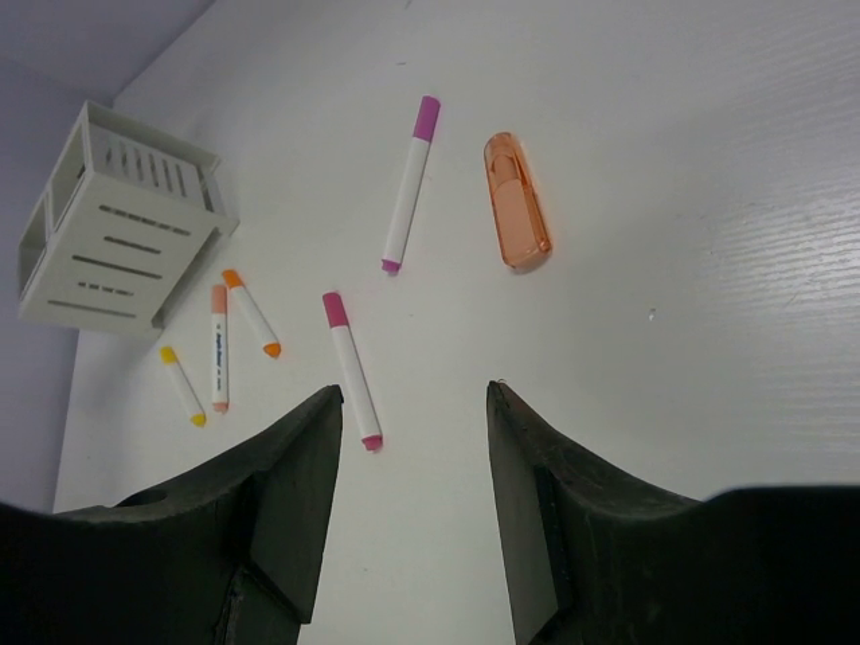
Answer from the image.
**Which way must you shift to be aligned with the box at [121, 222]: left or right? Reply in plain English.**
Left for the box at [121, 222].

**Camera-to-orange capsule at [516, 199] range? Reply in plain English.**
The camera is 0.289 m from the orange capsule at [516, 199].

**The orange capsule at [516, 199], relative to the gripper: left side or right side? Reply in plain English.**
Looks like right.

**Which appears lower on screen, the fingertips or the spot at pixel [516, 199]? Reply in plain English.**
The fingertips are lower in the 2D image.

